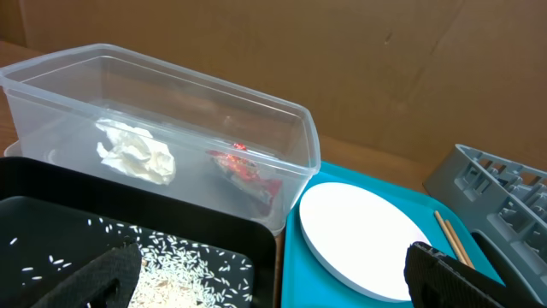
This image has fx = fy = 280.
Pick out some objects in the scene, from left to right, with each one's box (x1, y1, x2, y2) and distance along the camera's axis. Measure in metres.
- clear plastic container: [0, 44, 321, 234]; 0.258 m
- black tray: [0, 157, 276, 307]; 0.260 m
- crumpled white paper: [96, 118, 176, 185]; 0.271 m
- red plastic wrapper: [208, 143, 282, 215]; 0.274 m
- blue tray: [281, 162, 502, 308]; 0.286 m
- white plate: [299, 183, 430, 302]; 0.364 m

